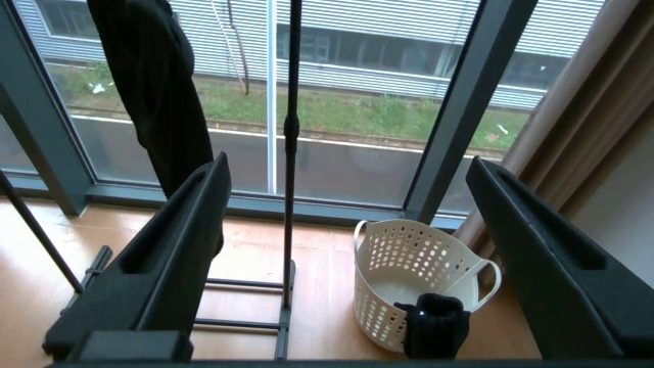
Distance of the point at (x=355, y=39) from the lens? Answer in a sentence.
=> The camera is 1.20 m from the point at (x=355, y=39).
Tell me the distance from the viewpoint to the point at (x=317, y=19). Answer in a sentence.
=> It's about 1.16 m away.
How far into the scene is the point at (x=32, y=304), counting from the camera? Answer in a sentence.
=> The point at (x=32, y=304) sits about 1.17 m away.
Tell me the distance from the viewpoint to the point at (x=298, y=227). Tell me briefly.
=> Close to 1.54 m.
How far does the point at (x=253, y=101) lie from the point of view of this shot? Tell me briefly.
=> Estimated at 1.36 m.
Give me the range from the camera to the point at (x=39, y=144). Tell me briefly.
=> Around 1.33 m.
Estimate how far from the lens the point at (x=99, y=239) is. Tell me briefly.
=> About 1.38 m.
